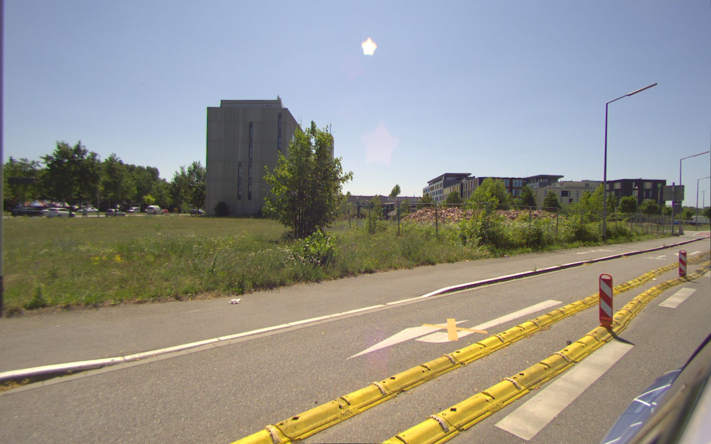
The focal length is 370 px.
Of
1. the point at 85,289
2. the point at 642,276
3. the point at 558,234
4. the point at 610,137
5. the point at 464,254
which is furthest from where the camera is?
the point at 610,137

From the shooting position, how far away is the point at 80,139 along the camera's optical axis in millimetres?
51513

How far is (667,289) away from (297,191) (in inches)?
490

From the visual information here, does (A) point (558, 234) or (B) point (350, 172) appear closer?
(B) point (350, 172)

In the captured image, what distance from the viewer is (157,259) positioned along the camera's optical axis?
942 cm

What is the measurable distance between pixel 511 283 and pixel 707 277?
595 centimetres

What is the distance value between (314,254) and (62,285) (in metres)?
4.90

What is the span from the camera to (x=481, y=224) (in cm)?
1454

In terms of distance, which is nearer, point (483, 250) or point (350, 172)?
point (483, 250)

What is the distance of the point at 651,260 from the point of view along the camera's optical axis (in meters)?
14.2

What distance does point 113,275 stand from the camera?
23.0ft

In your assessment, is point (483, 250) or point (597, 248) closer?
point (483, 250)

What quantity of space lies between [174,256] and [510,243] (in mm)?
12871

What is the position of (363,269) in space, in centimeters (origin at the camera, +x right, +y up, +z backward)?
(33, -127, -928)

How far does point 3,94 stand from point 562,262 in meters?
14.0

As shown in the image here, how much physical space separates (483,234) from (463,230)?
3.43 ft

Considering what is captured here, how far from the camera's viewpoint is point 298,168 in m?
16.0

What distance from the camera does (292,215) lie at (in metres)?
16.3

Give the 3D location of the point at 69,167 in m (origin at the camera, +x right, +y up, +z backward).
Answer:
(-39.40, 6.74, -51.47)

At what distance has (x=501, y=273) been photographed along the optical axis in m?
9.56

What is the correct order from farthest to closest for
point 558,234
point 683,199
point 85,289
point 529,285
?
point 683,199 → point 558,234 → point 529,285 → point 85,289

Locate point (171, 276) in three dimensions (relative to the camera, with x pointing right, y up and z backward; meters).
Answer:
(-3.63, -1.14, -7.43)

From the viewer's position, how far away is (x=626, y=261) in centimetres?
1380
